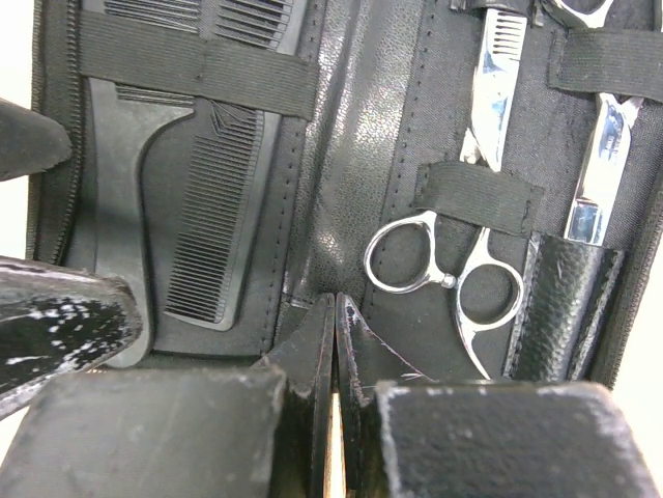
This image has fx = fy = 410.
Q1. What's the depth of the comb seen at <202, 208> in this frame (centimeters)? Reply in plain English.
A1. Somewhere near 14.4 cm.

Q2. How far is the surface at <616, 134> from me, looking through this camera (centimeters)? Reply in plain English.
A2. Close to 12.5 cm.

Q3. Check whether the distance from the camera to the surface at <602, 118> exceeds 7 cm. True or false?
A3. True

